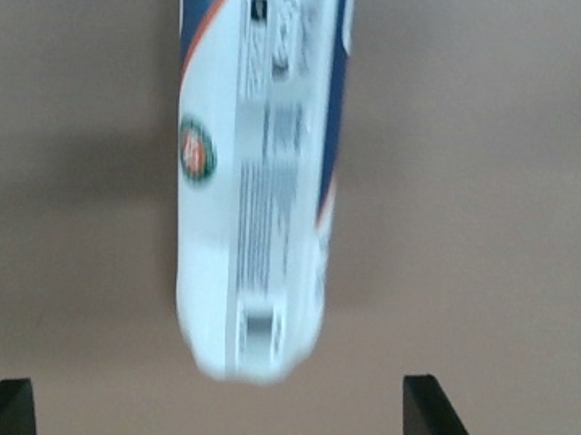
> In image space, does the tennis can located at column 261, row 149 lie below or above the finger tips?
Above
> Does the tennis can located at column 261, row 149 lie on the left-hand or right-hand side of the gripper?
Right
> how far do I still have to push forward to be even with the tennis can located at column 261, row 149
9.5 centimetres
